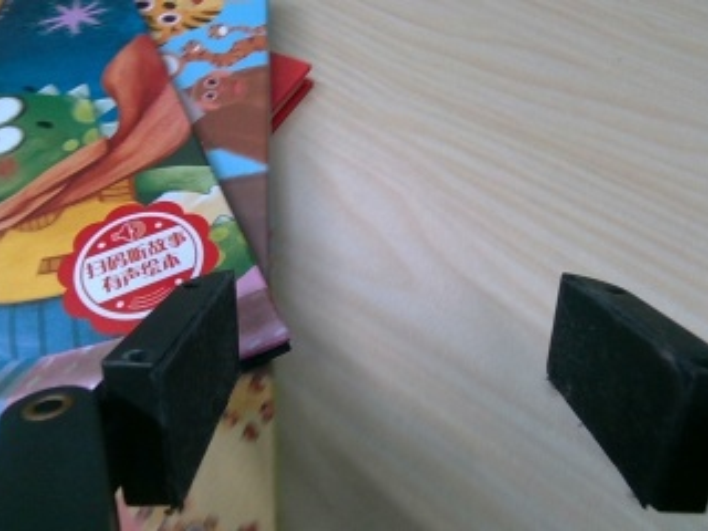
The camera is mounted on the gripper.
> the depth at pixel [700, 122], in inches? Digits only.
7.6
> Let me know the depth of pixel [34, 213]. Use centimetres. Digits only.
13.2
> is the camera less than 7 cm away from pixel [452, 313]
no
